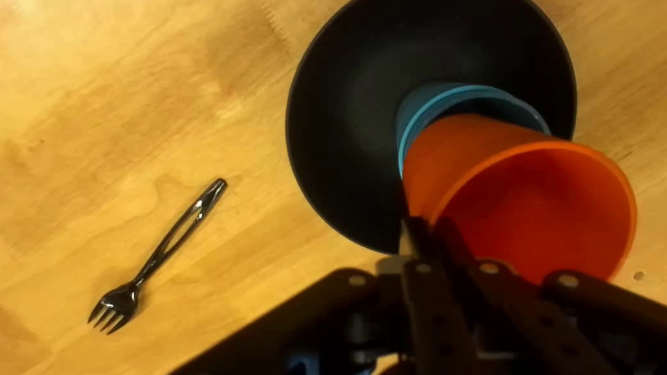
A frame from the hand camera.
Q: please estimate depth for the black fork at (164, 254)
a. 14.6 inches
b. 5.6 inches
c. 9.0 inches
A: a
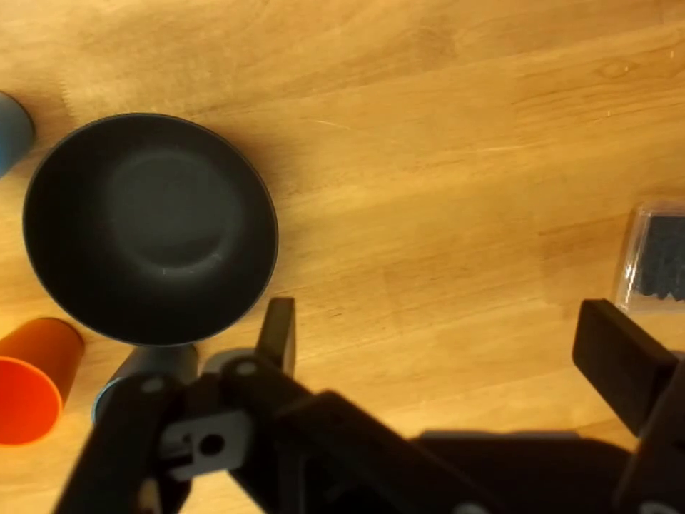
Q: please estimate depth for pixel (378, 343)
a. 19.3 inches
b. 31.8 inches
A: a
